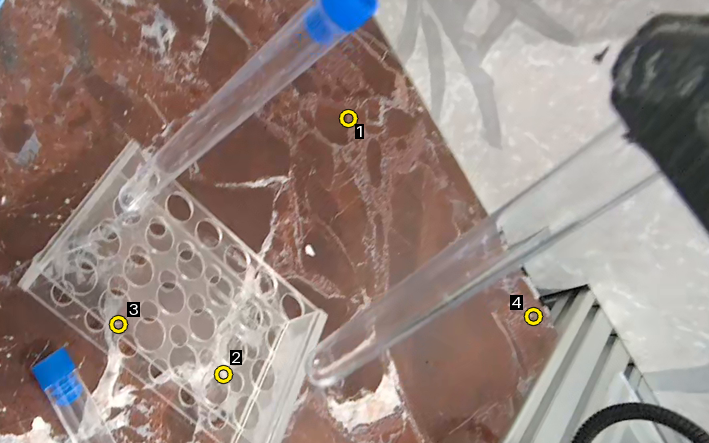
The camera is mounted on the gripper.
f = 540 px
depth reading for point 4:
49.4 cm
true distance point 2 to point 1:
21.2 cm
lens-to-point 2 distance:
27.2 cm
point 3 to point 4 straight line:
35.9 cm
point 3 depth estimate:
23.9 cm
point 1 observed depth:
41.4 cm
